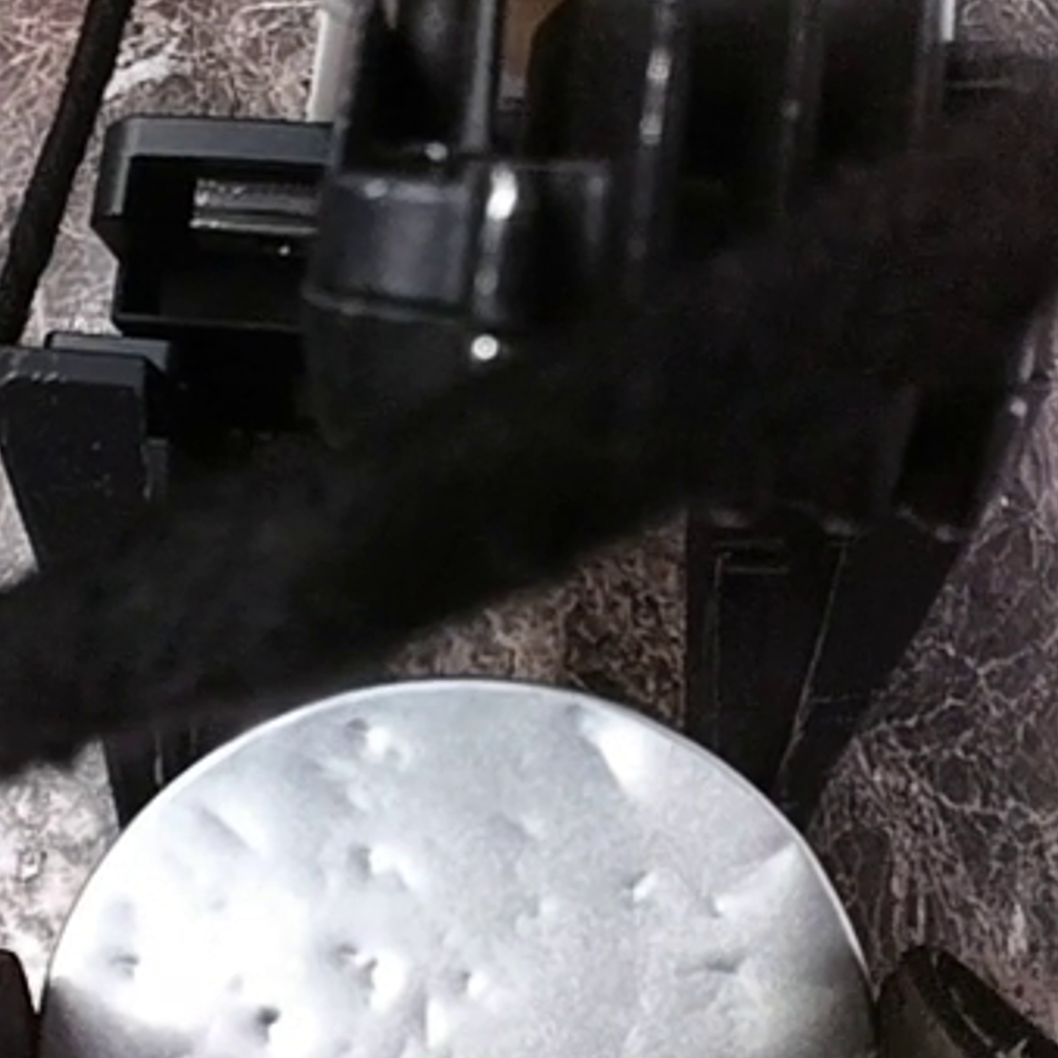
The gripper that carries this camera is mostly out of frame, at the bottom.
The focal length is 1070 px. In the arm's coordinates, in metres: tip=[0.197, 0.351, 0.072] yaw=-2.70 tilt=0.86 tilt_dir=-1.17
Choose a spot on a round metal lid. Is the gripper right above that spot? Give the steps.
Round metal lid: pixel (454, 947)
Going straight down, the gripper lands at: (458, 1022)
Error right in the image ~ -0.001 m
Error up in the image ~ 0.007 m
Image right, in the arm's axes = (cos(yaw), sin(yaw)) = (cos(-2.70), sin(-2.70)) = (-0.904, -0.427)
Image up, in the arm's axes = (-sin(yaw), cos(yaw)) = (0.427, -0.904)
Move = error right * image right + error up * image up = -0.001 * (-0.904, -0.427) + 0.007 * (0.427, -0.904) = (0.004, -0.006) m
Goal = tip + move = (0.197, 0.351) + (0.004, -0.006) = (0.201, 0.345) m
Distance to move = sqrt(0.004**2 + (-0.006)**2) = 0.007 m
Lined up (within 0.02 m)? 0.007 < 0.02, so yes
